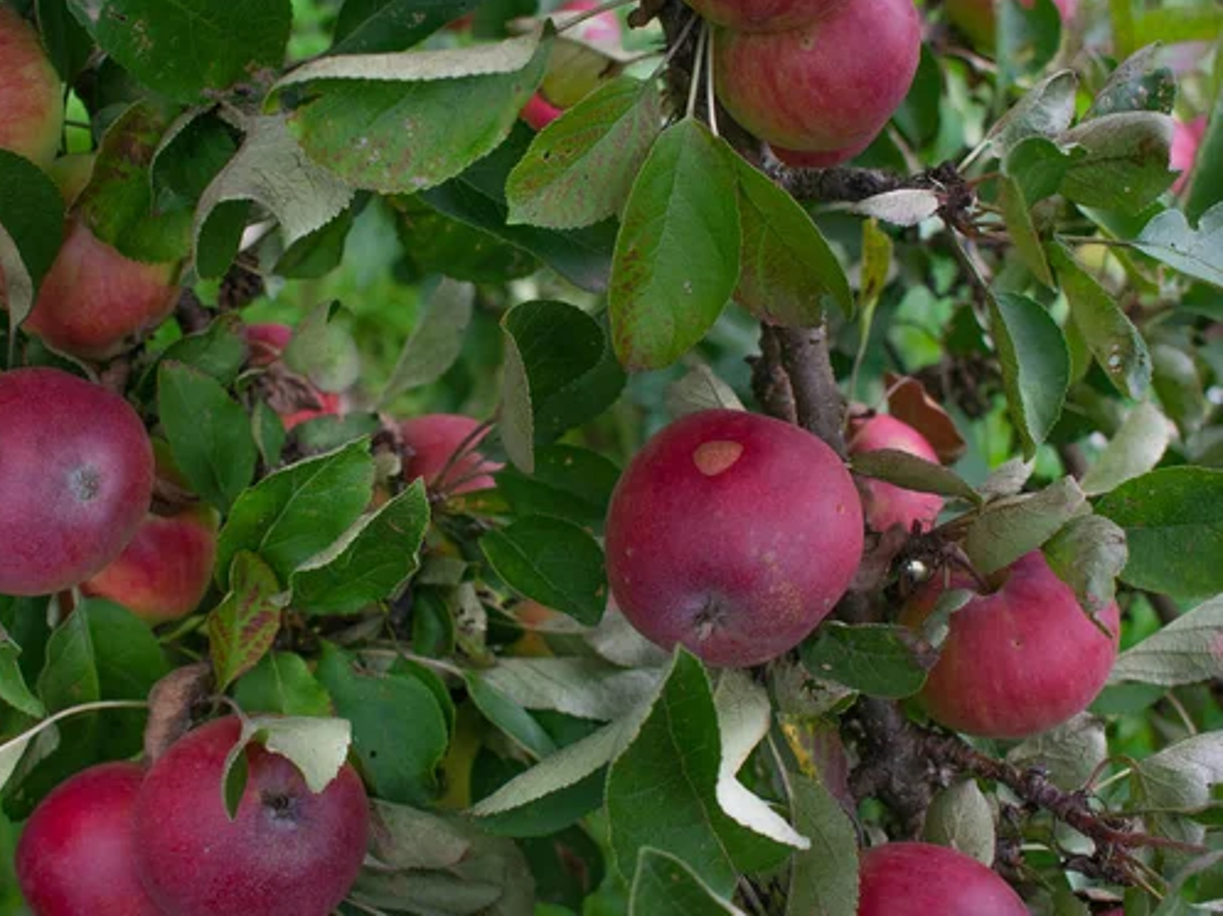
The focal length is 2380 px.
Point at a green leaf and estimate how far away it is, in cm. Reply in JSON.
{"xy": [412, 112], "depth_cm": 65.2}
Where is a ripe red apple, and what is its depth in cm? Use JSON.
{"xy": [732, 538], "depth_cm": 67.2}
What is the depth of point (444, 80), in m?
0.658
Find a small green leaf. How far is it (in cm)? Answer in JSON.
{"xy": [675, 249], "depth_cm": 64.9}
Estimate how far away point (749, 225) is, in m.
0.670
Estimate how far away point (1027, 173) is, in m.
0.672
